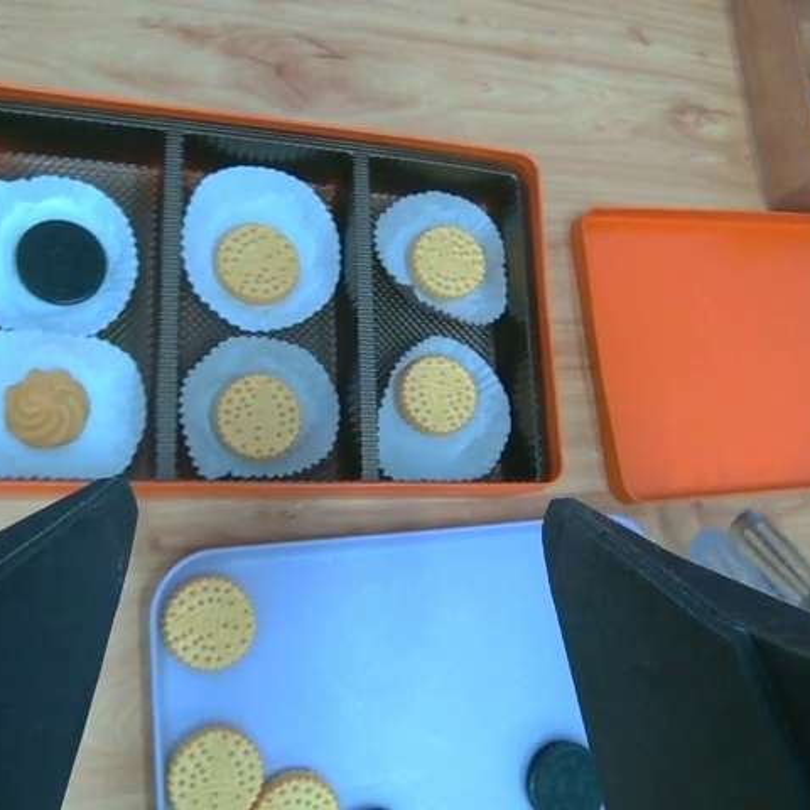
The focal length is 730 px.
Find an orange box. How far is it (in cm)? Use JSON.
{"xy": [775, 350], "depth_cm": 52.7}
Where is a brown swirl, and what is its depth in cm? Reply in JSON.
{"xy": [49, 409], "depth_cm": 37.1}
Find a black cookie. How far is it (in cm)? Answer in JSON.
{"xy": [59, 248], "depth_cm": 38.7}
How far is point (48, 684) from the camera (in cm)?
10.8
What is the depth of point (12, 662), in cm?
9.7
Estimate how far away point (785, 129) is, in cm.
53.6
